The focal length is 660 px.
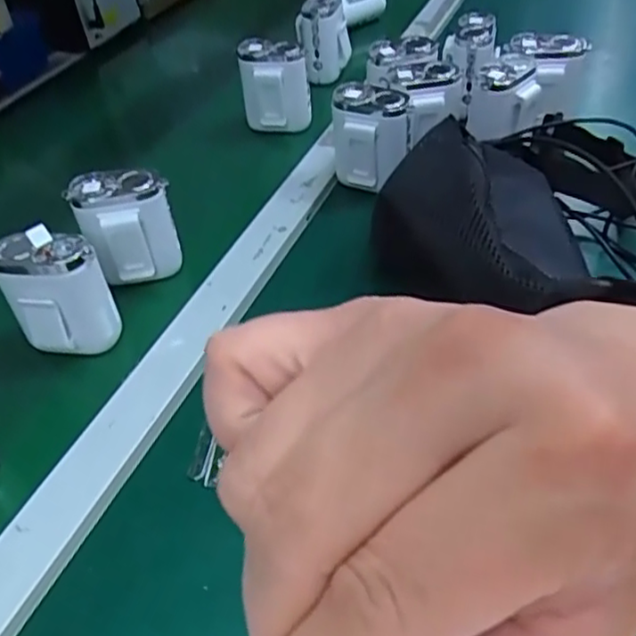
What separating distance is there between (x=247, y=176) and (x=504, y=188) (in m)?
0.363

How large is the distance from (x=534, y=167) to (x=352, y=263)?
16.5 cm

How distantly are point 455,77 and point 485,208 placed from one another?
8.16 inches

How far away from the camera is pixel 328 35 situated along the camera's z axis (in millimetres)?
740

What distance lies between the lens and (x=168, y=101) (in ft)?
3.417

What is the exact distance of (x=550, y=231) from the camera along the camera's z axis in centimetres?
43.3

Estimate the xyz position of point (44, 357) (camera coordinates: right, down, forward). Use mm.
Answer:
(-199, 29, 480)

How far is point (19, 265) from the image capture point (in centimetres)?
42.9

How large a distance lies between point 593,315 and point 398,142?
1.319ft

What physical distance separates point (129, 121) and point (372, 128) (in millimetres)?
570

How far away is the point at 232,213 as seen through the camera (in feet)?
2.544

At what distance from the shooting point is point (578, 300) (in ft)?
0.609

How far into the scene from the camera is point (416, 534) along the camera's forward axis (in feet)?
0.341

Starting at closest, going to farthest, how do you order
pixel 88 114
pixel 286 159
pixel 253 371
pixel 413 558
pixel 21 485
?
pixel 413 558, pixel 253 371, pixel 21 485, pixel 286 159, pixel 88 114

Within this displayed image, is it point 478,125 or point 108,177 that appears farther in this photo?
point 478,125

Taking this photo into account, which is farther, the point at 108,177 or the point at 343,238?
the point at 343,238

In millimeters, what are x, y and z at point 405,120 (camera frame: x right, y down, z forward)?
(73, -164, 548)

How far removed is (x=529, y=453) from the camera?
0.100 meters

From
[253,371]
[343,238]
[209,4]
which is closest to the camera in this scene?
[253,371]

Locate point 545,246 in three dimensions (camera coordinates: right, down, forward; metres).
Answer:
(0.146, -0.046, 0.423)

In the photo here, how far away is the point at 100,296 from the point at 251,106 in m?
0.313

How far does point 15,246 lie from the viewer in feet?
1.420
